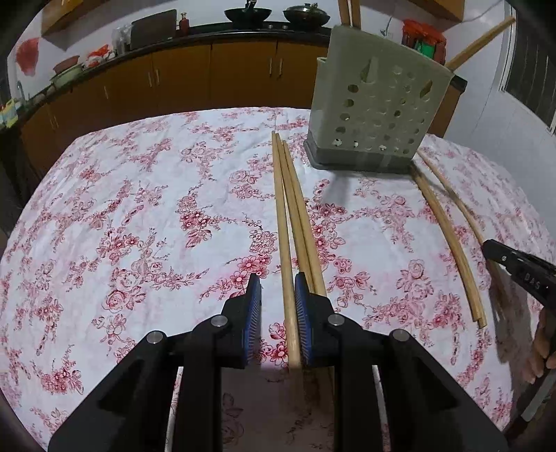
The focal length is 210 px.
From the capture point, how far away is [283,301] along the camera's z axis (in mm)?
126

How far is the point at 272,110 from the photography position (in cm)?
29.9

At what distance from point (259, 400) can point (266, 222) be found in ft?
0.40

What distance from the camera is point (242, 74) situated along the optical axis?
1.04m

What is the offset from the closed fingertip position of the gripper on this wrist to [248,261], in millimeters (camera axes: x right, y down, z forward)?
(-19, -11, 11)

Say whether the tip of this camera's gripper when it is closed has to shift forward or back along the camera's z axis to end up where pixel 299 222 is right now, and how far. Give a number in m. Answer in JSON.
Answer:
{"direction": "forward", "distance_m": 0.031}

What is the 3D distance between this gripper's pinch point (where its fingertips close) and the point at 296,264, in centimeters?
2.0

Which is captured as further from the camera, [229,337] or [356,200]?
[356,200]

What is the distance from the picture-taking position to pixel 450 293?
13.0cm

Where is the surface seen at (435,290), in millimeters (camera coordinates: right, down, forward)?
(126, 52, 132)

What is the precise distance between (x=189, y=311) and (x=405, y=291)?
14.8 cm

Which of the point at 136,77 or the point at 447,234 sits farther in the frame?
the point at 136,77

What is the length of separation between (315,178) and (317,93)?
0.09 metres

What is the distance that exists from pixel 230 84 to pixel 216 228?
1.29m

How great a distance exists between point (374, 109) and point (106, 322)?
27.3 cm

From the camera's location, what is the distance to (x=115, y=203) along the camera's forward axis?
0.535 ft

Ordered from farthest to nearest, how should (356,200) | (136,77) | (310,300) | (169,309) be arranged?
(136,77) > (356,200) > (169,309) > (310,300)

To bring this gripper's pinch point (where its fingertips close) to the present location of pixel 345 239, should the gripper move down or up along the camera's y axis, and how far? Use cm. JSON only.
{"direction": "up", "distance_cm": 2.5}

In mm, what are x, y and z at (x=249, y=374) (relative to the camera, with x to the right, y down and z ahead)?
(-15, 81, 96)

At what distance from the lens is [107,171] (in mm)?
193

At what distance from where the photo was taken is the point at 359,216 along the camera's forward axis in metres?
0.17

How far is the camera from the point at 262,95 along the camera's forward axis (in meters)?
1.16

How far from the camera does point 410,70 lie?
0.12 metres

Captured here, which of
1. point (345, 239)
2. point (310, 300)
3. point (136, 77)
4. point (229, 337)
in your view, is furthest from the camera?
point (136, 77)

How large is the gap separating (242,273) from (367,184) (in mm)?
151

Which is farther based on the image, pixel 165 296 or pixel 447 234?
pixel 447 234

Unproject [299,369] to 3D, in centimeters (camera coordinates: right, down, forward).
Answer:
(1.2, 8.0, 10.0)
